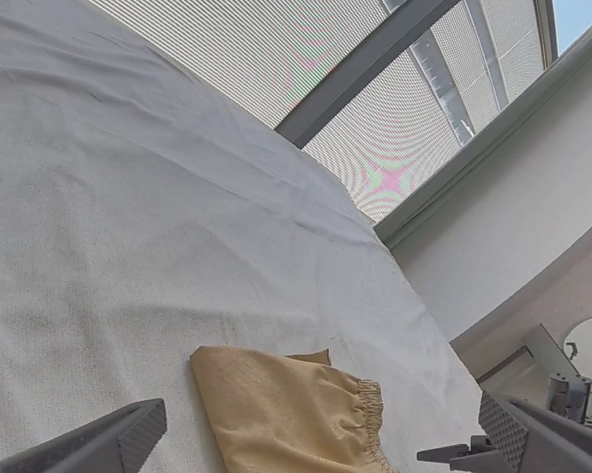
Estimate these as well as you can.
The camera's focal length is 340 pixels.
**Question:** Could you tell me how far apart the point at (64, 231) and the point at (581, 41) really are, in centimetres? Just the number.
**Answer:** 279.9

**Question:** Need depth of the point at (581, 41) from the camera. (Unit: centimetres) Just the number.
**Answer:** 158.2

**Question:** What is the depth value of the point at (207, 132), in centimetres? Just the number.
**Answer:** 75.2

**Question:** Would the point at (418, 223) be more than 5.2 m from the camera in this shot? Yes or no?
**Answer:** No

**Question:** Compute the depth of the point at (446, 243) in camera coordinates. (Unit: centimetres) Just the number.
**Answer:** 205.3

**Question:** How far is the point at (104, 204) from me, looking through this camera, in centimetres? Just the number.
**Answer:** 34.7

